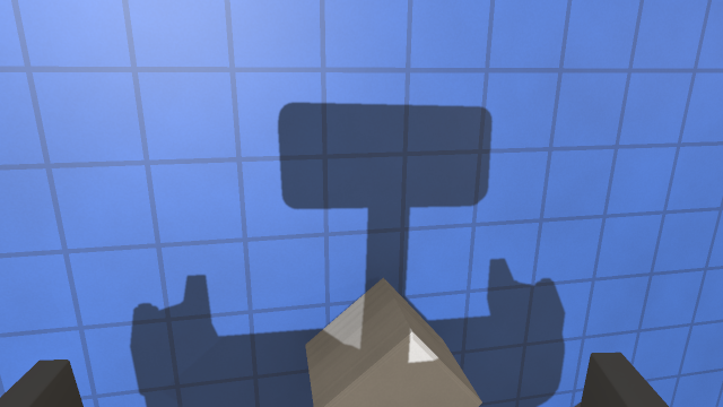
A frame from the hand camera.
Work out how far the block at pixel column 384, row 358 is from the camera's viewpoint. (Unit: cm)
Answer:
About 15.0 cm
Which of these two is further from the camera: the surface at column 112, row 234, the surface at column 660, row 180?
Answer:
The surface at column 660, row 180
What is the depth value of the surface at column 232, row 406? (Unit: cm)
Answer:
About 19.3 cm
